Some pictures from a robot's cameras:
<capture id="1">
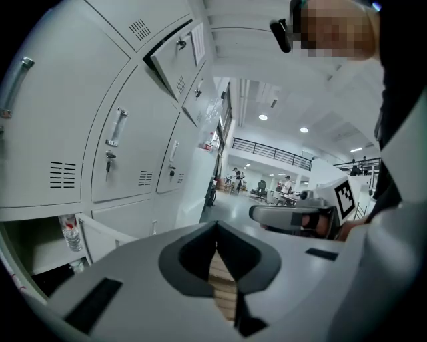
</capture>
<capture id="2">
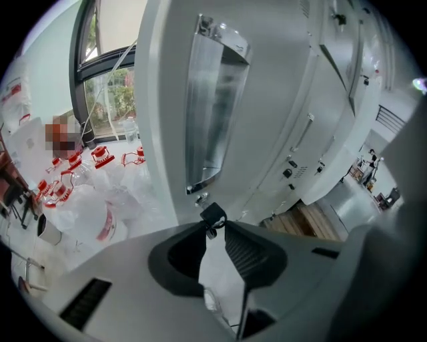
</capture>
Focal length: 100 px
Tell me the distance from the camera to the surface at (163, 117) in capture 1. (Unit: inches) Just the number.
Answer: 14.4
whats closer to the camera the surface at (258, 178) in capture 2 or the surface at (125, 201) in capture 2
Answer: surface at (258, 178) in capture 2
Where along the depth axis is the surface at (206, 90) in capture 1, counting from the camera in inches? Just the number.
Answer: 24.7
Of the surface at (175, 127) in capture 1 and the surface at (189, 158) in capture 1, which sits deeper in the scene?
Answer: surface at (189, 158) in capture 1
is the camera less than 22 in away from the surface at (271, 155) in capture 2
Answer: yes
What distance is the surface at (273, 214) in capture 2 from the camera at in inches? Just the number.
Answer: 24.4
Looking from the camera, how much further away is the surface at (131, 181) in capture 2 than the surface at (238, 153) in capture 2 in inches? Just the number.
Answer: 7.5
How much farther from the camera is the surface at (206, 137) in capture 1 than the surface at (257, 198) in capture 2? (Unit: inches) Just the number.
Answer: 22.2
